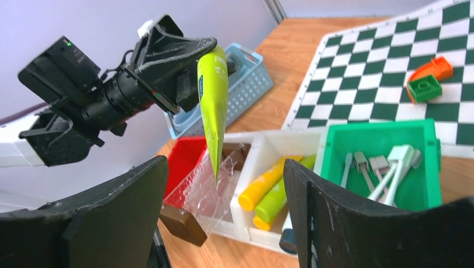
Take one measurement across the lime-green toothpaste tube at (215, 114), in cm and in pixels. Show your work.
Real size ~ 1.9 cm
Endpoints: (201, 115), (226, 114)
Size in the image = sqrt((226 - 201)**2 + (115 - 114)**2) = 25 px
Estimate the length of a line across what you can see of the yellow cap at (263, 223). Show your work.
Real size ~ 2.9 cm
Endpoints: (253, 221), (272, 225)
Size in the image = sqrt((272 - 253)**2 + (225 - 221)**2) = 19 px
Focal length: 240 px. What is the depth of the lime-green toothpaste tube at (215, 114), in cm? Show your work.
Distance = focal length * real size / size in the image = 240 * 1.9 / 25 = 18.2 cm
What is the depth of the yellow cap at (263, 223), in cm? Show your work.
Distance = focal length * real size / size in the image = 240 * 2.9 / 19 = 36.6 cm
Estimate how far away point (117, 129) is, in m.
0.341
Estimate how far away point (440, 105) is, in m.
0.355
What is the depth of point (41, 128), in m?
0.305
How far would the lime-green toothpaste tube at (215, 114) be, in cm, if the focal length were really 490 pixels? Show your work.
Distance = focal length * real size / size in the image = 490 * 1.9 / 25 = 37.2 cm
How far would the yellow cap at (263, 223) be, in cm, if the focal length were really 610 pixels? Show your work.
Distance = focal length * real size / size in the image = 610 * 2.9 / 19 = 93.1 cm
